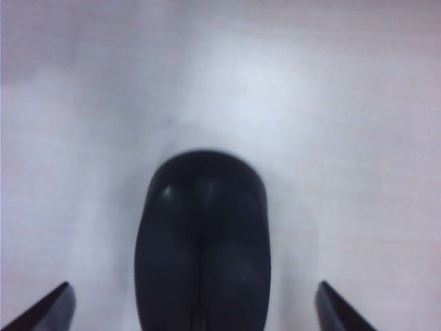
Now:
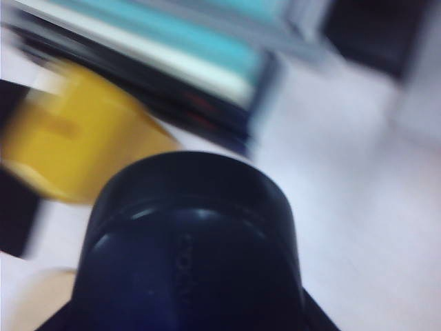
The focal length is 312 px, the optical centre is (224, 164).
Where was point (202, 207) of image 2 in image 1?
moved
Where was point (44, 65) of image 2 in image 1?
out of view
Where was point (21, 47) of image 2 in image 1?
out of view
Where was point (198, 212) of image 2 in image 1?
moved
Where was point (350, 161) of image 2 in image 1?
[134, 26]
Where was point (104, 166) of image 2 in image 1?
out of view
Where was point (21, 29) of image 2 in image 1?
out of view
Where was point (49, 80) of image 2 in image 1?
out of view
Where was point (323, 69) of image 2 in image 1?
out of view
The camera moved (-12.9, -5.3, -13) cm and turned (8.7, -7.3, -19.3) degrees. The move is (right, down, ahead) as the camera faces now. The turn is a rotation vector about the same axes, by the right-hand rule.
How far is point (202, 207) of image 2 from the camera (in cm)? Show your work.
In image 1: it moved, so can't triangulate
Depth by eye: about 7.2 cm
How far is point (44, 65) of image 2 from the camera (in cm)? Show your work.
In image 1: out of view, so can't triangulate
Depth by eye: about 37.1 cm
